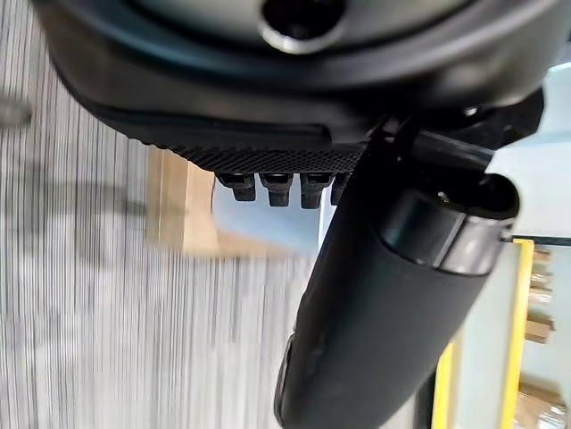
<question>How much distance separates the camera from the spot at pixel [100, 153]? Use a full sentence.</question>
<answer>The spot at pixel [100, 153] lies at roughly 22.5 inches from the camera.</answer>
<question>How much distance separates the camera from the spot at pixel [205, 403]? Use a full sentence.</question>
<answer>The spot at pixel [205, 403] lies at roughly 32.3 inches from the camera.</answer>
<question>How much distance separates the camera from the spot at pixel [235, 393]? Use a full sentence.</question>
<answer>The spot at pixel [235, 393] lies at roughly 35.8 inches from the camera.</answer>
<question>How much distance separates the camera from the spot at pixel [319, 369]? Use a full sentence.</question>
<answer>The spot at pixel [319, 369] lies at roughly 3.0 inches from the camera.</answer>
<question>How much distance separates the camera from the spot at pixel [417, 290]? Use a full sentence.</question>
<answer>The spot at pixel [417, 290] lies at roughly 2.4 inches from the camera.</answer>
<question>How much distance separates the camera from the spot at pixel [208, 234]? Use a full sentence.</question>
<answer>The spot at pixel [208, 234] lies at roughly 22.2 inches from the camera.</answer>
